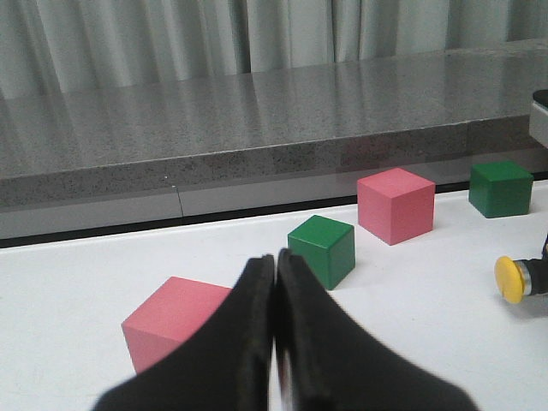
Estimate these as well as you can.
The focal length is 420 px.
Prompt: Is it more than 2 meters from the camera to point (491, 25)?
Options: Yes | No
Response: No

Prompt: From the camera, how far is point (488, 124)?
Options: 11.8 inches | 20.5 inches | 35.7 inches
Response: 20.5 inches

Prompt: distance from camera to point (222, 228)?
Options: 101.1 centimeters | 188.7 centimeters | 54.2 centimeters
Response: 54.2 centimeters

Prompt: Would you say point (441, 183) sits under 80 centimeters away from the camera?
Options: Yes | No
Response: Yes

